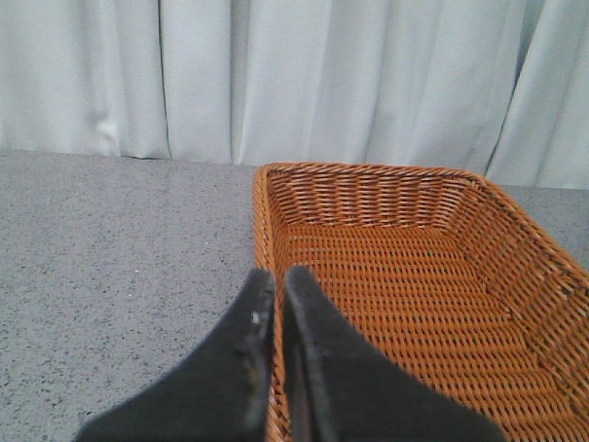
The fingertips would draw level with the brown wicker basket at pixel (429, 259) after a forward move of 30.0 centimetres.
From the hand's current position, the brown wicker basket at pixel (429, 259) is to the right.
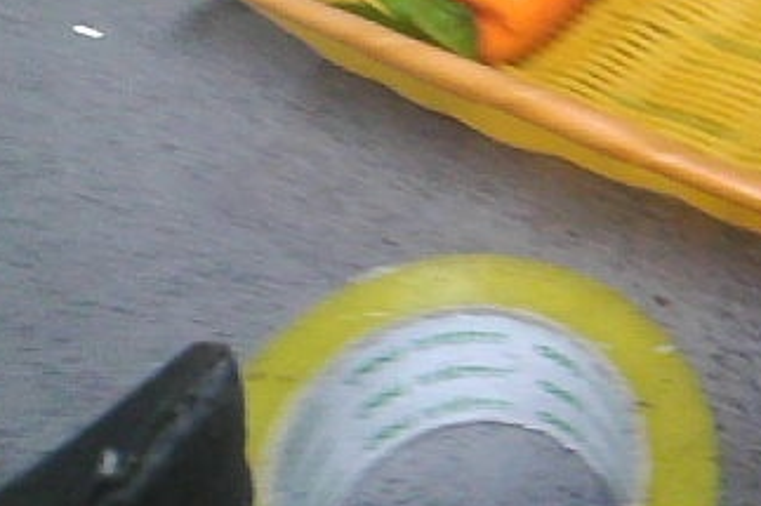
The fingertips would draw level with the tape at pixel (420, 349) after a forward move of 15.2 centimetres.
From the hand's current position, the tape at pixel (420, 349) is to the left.
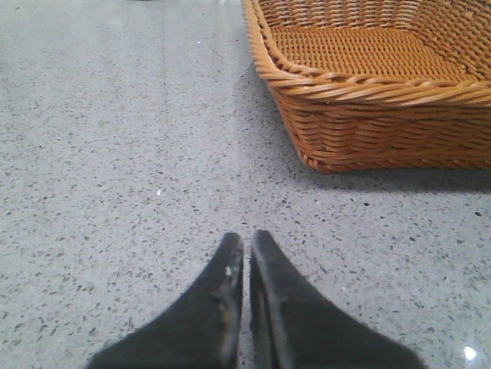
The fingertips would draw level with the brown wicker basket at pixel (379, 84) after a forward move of 7.6 centimetres.
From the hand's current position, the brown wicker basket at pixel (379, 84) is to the right.
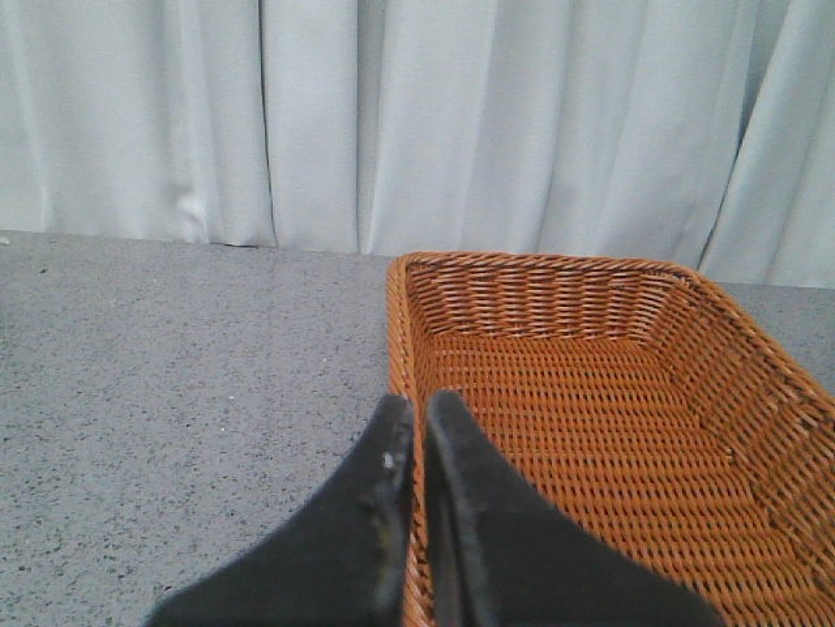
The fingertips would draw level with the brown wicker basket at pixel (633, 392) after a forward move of 28.8 centimetres.
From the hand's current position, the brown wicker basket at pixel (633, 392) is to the right.
